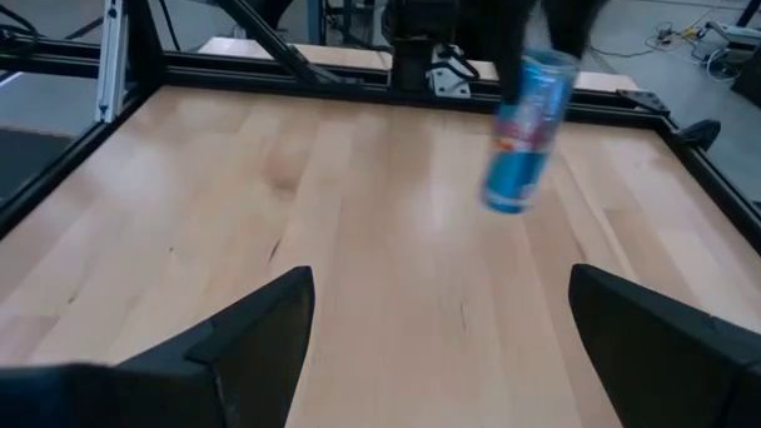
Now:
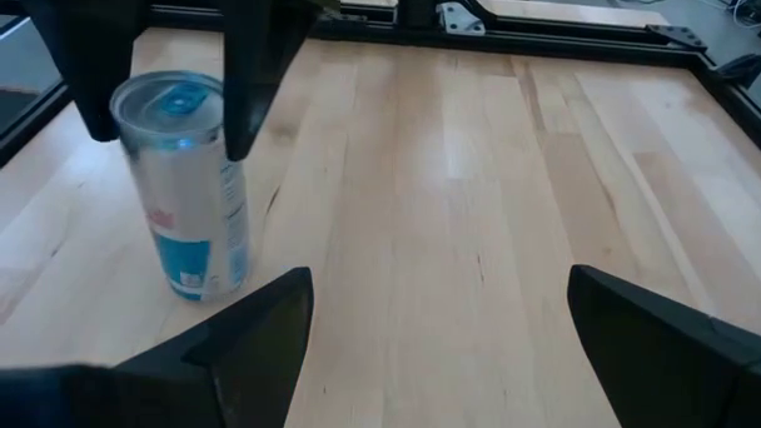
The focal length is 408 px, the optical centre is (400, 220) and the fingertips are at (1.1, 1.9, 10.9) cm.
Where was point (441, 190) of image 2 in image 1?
[428, 243]
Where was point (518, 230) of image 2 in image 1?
[498, 281]
